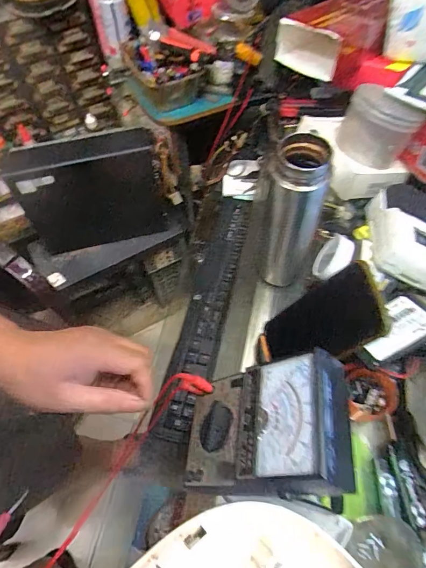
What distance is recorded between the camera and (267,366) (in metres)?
0.382

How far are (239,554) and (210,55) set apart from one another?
2.325ft

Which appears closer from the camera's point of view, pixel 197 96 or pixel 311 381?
pixel 311 381

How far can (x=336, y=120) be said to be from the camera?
547 mm

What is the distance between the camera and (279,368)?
0.375 metres

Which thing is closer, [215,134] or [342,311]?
[342,311]

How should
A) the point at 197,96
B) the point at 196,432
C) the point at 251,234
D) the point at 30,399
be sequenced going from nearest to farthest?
the point at 30,399 < the point at 196,432 < the point at 251,234 < the point at 197,96

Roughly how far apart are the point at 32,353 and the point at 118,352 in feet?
0.239

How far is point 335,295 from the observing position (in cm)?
50.1

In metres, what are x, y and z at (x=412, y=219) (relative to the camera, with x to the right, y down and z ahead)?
(0.213, -0.069, 0.412)

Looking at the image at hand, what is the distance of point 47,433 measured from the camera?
820mm

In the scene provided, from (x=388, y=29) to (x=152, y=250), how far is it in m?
0.717

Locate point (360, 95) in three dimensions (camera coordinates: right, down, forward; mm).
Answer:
(182, -232, 476)

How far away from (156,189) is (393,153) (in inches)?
23.12

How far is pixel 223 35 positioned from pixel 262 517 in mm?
791

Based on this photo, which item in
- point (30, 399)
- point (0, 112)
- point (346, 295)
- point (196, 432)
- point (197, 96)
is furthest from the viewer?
point (0, 112)

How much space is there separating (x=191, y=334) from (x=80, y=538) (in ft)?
2.654

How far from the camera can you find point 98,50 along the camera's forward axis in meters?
0.866

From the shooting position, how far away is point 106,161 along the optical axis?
34.62 inches

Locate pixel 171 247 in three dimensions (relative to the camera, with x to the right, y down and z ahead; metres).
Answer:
(-0.117, -0.103, 1.095)

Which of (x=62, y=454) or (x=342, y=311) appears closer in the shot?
(x=342, y=311)

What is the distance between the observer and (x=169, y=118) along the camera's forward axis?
30.54 inches

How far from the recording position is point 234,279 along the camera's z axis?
2.227 ft
